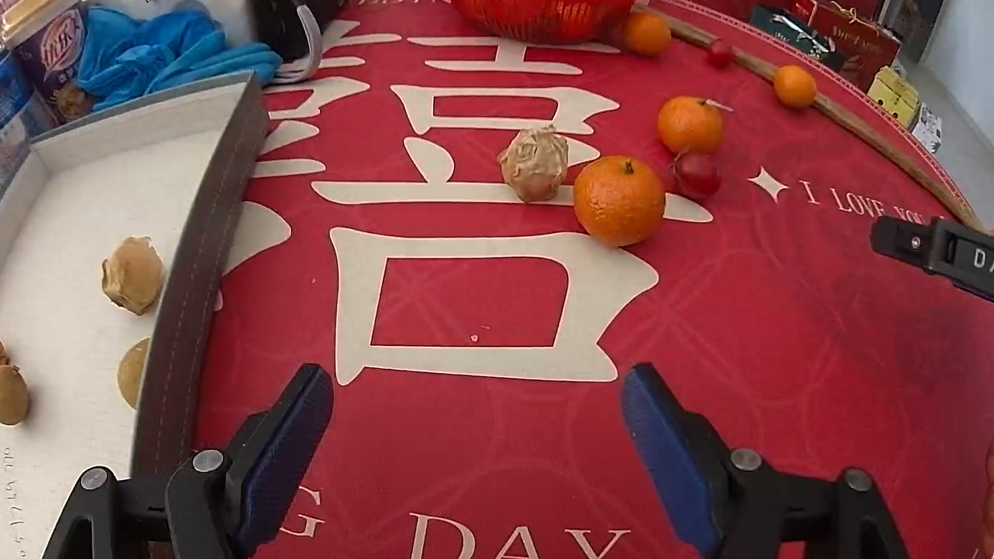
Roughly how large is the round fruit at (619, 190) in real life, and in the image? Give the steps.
Actual span ≈ 3.4 cm
Endpoints: (619, 156), (619, 246)
Apparent span = 246 - 156 = 90 px
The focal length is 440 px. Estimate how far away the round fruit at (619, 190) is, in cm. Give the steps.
Depth = focal length * actual span / apparent span = 440 * 3.4 / 90 = 16.6 cm
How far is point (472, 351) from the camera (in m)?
0.146
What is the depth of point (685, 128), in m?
0.192
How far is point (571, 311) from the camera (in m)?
0.155
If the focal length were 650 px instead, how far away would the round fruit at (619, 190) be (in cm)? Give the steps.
Depth = focal length * actual span / apparent span = 650 * 3.4 / 90 = 24.6 cm
